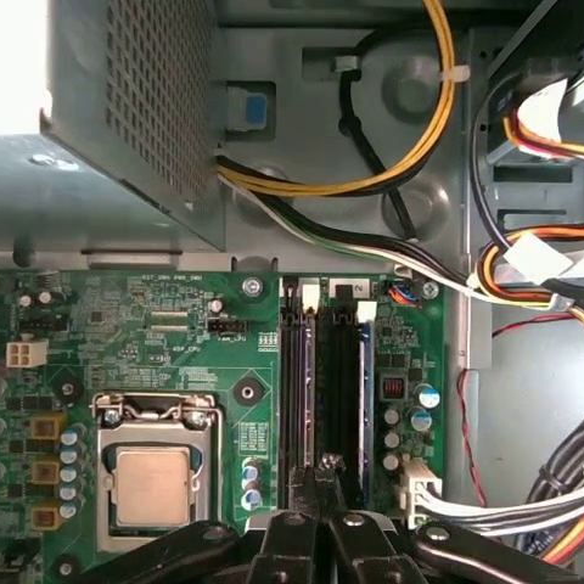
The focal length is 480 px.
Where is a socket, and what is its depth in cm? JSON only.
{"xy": [130, 434], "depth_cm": 19.4}
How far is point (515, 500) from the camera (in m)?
0.21
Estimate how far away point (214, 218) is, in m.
0.18
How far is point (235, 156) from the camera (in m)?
0.21
